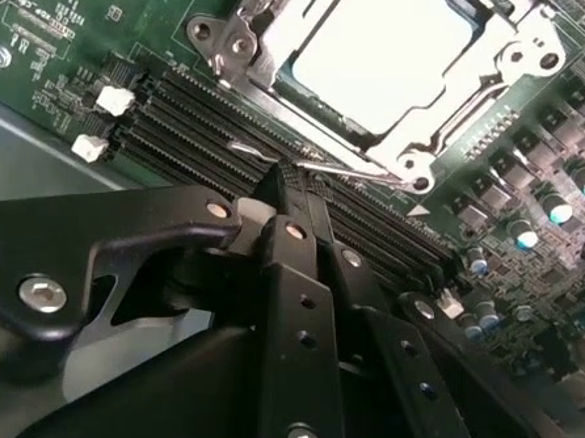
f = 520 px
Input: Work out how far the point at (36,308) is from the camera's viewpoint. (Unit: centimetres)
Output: 6.5 centimetres.
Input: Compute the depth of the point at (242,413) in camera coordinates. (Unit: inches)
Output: 2.8 inches.
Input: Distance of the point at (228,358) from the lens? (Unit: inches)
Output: 3.1 inches.
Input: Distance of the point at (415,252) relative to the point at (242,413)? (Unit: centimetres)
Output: 15.3 centimetres.
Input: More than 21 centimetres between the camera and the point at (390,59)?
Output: No.
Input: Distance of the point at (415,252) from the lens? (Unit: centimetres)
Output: 21.2 centimetres.
